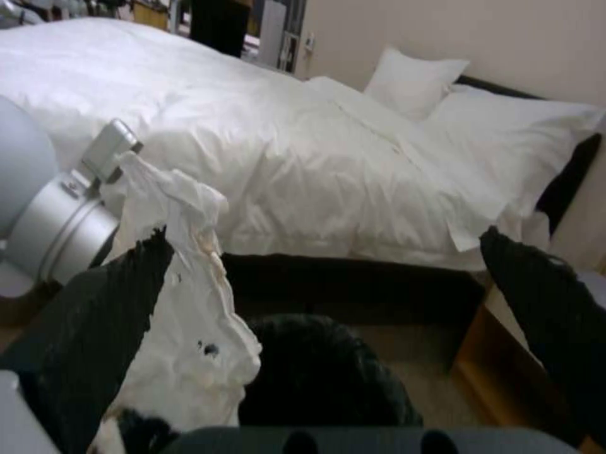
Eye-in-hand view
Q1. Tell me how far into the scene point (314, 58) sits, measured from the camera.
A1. 154.8 inches.

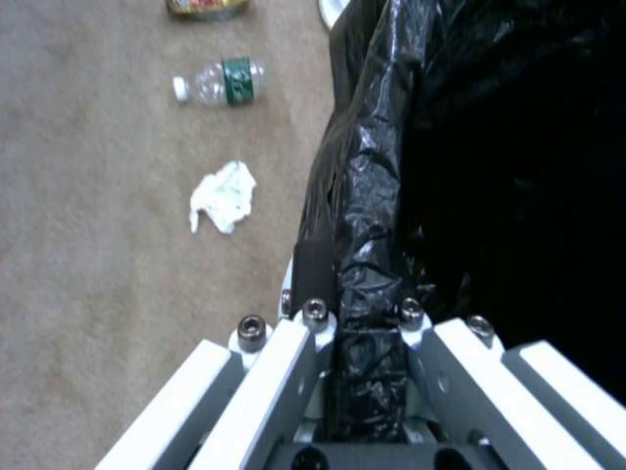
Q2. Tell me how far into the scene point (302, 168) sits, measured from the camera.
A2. 24.0 inches.

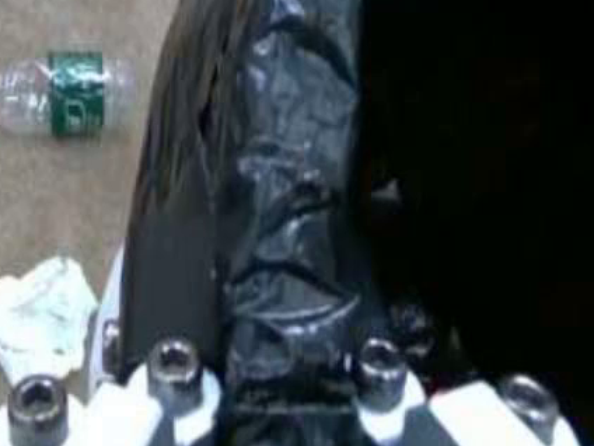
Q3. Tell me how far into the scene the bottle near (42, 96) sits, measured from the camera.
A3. 24.4 inches.

